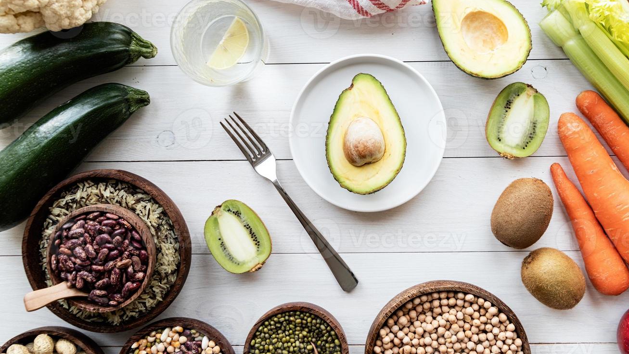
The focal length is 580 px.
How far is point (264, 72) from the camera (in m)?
0.554
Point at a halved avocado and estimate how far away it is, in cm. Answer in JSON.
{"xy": [365, 138], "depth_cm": 47.4}
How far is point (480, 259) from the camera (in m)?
0.551
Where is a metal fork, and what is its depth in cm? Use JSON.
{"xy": [269, 174], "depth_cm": 53.9}
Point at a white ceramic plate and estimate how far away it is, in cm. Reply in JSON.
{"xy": [411, 116], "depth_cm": 53.7}
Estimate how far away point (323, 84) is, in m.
0.538
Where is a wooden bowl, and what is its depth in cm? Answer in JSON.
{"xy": [38, 230], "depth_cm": 50.8}
